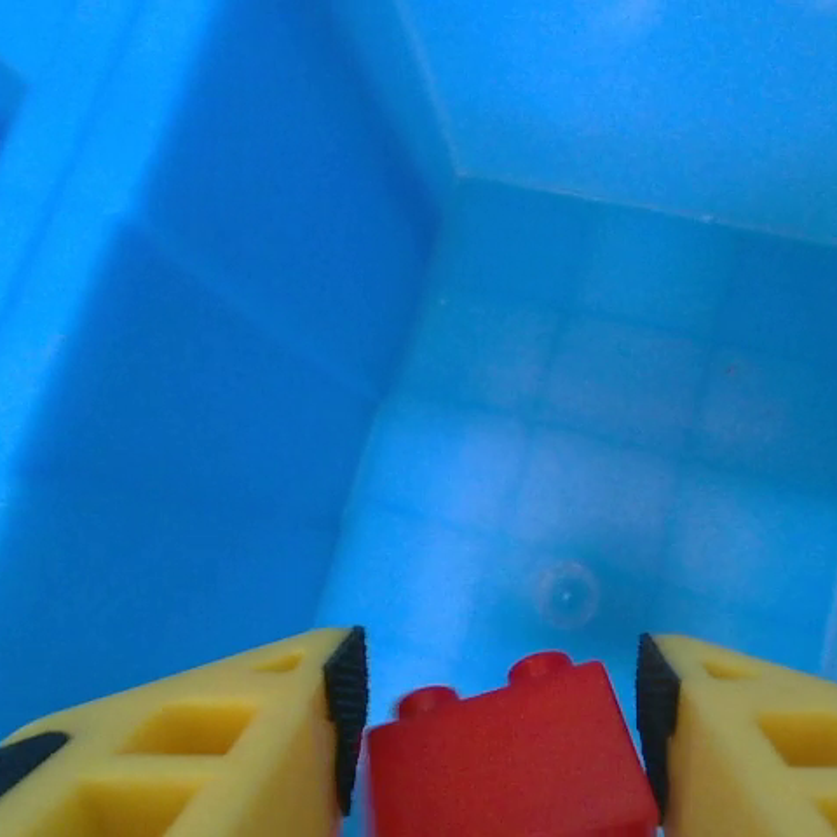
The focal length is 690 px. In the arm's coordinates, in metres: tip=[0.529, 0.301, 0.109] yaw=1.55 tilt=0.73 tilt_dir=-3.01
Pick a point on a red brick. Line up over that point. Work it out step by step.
Red brick: at (515, 759)
Going straight down, the gripper lands at: (503, 663)
Offset right in the picture ~ 0.002 m
Offset up in the picture ~ -0.009 m
Picture right, in the arm's axes = (cos(yaw), sin(yaw)) = (cos(1.55), sin(1.55)) = (0.021, 1.000)
Picture up, in the arm's axes = (-sin(yaw), cos(yaw)) = (-1.000, 0.021)
Move = offset right * picture right + offset up * picture up = 0.002 * (0.021, 1.000) + (-0.009) * (-1.000, 0.021) = (0.009, 0.002) m
Target = tip + move = (0.529, 0.301) + (0.009, 0.002) = (0.538, 0.303) m
Length of the move = sqrt(0.009**2 + 0.002**2) = 0.009 m
Lined up before moving (within 0.02 m)? 0.009 < 0.02, so yes
